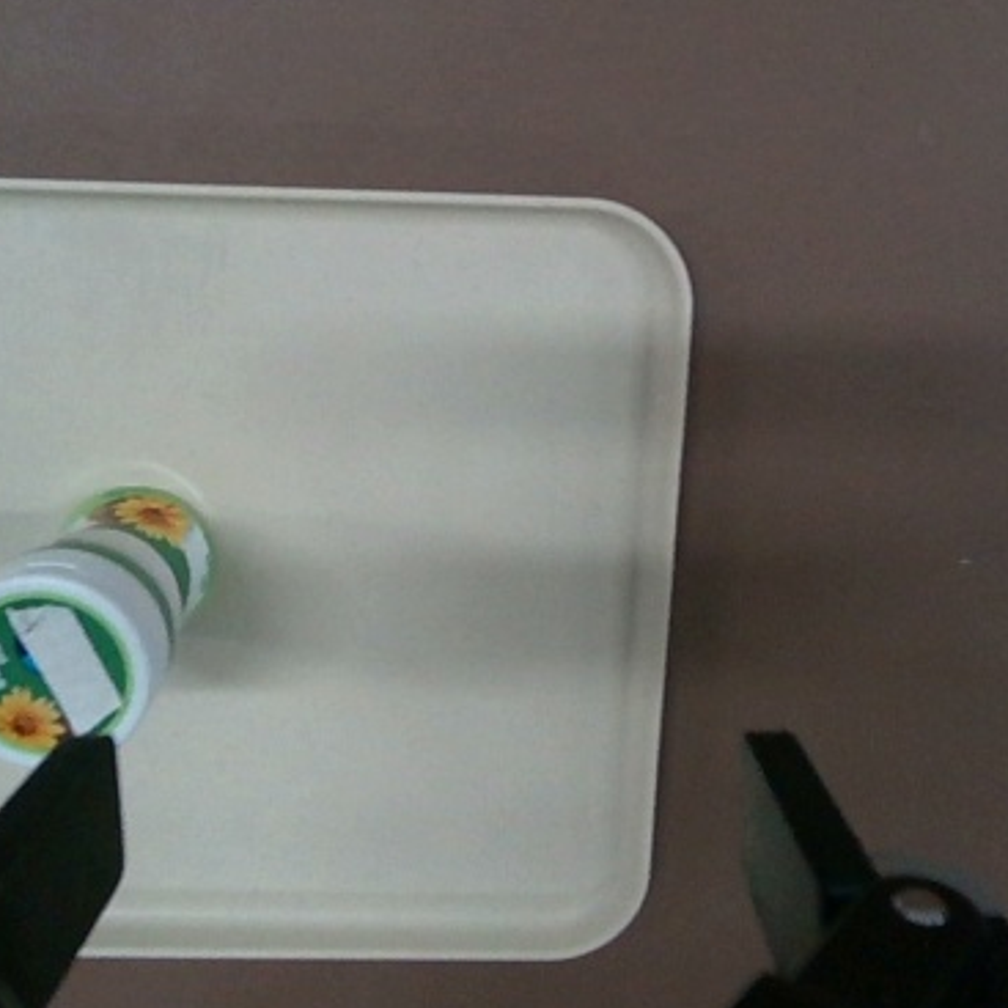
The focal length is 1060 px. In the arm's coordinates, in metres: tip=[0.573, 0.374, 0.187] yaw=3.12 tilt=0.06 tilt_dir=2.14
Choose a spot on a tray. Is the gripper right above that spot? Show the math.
Tray: at (435, 405)
Going straight down, the gripper lands at: (455, 435)
Offset right in the image ≈ -0.006 m
Offset up in the image ≈ 0.010 m
Image right, in the arm's axes = (cos(yaw), sin(yaw)) = (cos(3.12), sin(3.12)) = (-1.000, 0.022)
Image up, in the arm's axes = (-sin(yaw), cos(yaw)) = (-0.022, -1.000)
Move = offset right · image right + offset up · image up = -0.006 · (-1.000, 0.022) + 0.010 · (-0.022, -1.000) = (0.006, -0.010) m
New position = tip + move = (0.573, 0.374) + (0.006, -0.010) = (0.579, 0.364) m
Distance to move = √(0.006² + (-0.010)²) = 0.012 m
Lined up (within 0.02 m)? 0.012 < 0.02, so yes
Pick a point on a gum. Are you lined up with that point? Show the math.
Gum: at (72, 630)
Going straight down, the gripper lands at: (455, 435)
Offset right in the image ≈ -0.096 m
Offset up in the image ≈ -0.028 m
Image right, in the arm's axes = (cos(yaw), sin(yaw)) = (cos(3.12), sin(3.12)) = (-1.000, 0.022)
Image up, in the arm's axes = (-sin(yaw), cos(yaw)) = (-0.022, -1.000)
Move = offset right · image right + offset up · image up = -0.096 · (-1.000, 0.022) + (-0.028) · (-0.022, -1.000) = (0.097, 0.026) m
New position = tip + move = (0.573, 0.374) + (0.097, 0.026) = (0.670, 0.400) m
Distance to move = √(0.097² + 0.026²) = 0.100 m
Lined up (within 0.02 m)? 0.100 ≥ 0.02, so no
